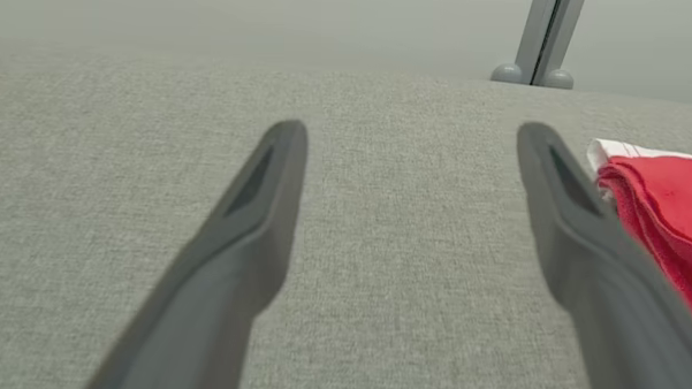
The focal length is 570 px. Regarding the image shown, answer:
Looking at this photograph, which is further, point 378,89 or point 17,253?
point 378,89

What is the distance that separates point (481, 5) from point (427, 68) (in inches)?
4.22

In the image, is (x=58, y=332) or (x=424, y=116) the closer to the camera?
(x=58, y=332)

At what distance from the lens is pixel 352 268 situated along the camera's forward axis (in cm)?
24.9

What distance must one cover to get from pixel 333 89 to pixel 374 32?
0.34 meters

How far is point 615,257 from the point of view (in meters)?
0.07

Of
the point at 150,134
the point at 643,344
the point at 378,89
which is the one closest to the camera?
the point at 643,344

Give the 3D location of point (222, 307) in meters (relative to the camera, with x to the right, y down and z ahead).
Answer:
(-0.015, 0.013, 0.074)

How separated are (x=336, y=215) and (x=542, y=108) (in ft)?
0.58

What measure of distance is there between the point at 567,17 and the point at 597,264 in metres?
0.68

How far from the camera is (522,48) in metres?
0.69

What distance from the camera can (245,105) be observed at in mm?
346

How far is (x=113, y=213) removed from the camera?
0.879ft

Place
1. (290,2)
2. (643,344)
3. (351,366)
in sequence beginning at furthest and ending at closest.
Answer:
(290,2), (351,366), (643,344)

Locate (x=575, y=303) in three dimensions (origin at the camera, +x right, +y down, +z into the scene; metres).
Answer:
(0.032, 0.015, 0.078)

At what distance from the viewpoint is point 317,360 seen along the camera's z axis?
0.714ft

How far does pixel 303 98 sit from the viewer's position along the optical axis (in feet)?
1.18

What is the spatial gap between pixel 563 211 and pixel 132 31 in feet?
2.36

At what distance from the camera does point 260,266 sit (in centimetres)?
8.2

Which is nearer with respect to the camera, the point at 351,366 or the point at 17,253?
the point at 351,366

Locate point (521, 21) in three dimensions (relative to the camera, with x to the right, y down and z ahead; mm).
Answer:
(217, -215, 661)

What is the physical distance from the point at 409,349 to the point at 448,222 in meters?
0.07

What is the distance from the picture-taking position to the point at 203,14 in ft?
2.25
